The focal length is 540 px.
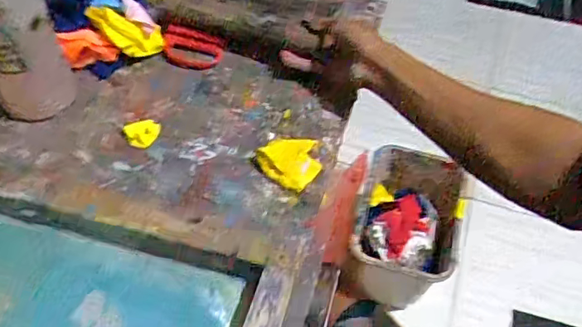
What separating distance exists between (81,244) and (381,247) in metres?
0.613

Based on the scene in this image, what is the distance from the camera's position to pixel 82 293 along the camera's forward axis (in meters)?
0.511

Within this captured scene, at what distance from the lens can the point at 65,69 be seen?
617mm

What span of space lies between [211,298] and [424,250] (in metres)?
0.604

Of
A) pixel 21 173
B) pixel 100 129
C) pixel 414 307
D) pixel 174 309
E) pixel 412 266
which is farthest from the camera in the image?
pixel 414 307

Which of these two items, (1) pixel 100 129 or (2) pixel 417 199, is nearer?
(1) pixel 100 129

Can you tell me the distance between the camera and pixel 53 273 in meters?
0.525

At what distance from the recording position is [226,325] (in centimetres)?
49.5

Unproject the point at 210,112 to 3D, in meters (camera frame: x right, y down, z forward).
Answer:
(-0.094, -0.060, 0.639)

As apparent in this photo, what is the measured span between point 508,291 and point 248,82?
2.666 ft

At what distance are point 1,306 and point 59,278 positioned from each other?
0.056 meters

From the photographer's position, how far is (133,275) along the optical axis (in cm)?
52.2

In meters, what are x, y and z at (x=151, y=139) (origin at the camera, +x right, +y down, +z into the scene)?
(-0.157, -0.027, 0.610)

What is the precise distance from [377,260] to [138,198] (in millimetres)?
562

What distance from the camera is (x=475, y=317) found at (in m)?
1.143

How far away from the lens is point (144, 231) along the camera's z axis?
515 millimetres

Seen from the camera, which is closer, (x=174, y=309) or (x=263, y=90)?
(x=174, y=309)

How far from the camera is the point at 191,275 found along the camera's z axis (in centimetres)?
52.2

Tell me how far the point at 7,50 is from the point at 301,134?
0.319 metres

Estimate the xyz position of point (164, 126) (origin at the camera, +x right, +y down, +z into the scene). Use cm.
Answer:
(-14.4, -4.2, 61.9)

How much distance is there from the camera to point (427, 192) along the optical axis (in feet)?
3.717

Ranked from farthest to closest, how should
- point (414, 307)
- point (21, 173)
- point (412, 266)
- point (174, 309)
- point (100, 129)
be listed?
1. point (414, 307)
2. point (412, 266)
3. point (100, 129)
4. point (21, 173)
5. point (174, 309)
